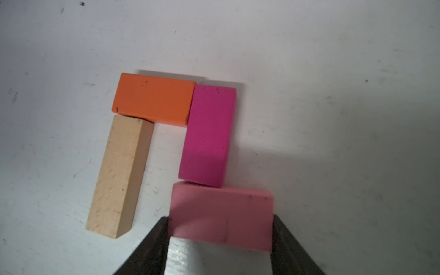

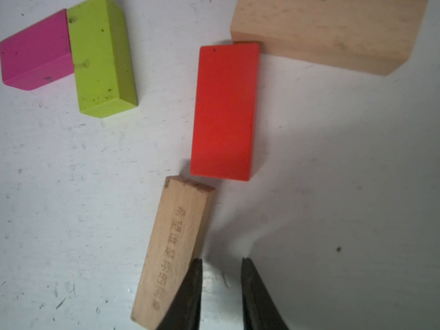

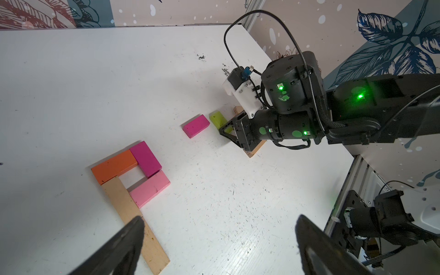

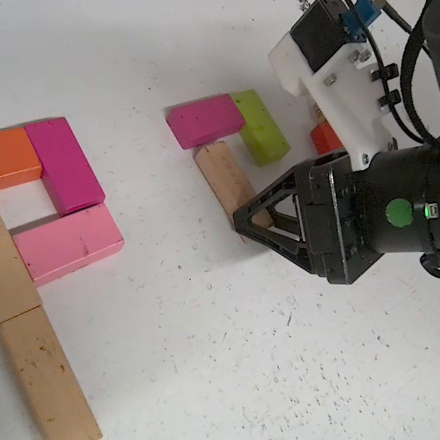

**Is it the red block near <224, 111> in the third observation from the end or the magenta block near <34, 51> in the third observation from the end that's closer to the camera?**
Checking the red block near <224, 111> in the third observation from the end against the magenta block near <34, 51> in the third observation from the end, the one with less depth is the red block.

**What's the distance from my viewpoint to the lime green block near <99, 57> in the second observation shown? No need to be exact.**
The camera sees the lime green block near <99, 57> in the second observation shown at a depth of 11 cm.

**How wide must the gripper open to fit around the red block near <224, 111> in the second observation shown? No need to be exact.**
From the image, the width of the red block near <224, 111> in the second observation shown is estimated at 3 cm.

